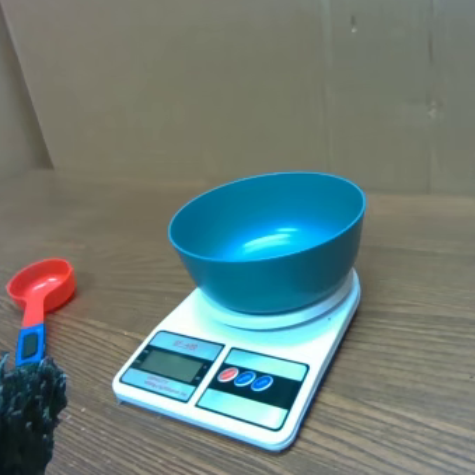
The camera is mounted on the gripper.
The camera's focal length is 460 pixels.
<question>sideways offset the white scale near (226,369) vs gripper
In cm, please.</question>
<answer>Probably 4.6cm to the left.</answer>
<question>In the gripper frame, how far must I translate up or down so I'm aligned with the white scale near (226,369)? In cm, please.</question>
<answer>You'd move 17.2cm down.</answer>
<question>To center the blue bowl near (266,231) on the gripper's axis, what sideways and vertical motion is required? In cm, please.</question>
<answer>Go 2.2cm to the left and 13.3cm down.</answer>
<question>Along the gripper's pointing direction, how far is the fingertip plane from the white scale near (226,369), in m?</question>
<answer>About 0.192m, forward only.</answer>
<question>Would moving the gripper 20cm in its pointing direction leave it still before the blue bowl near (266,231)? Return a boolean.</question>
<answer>True</answer>
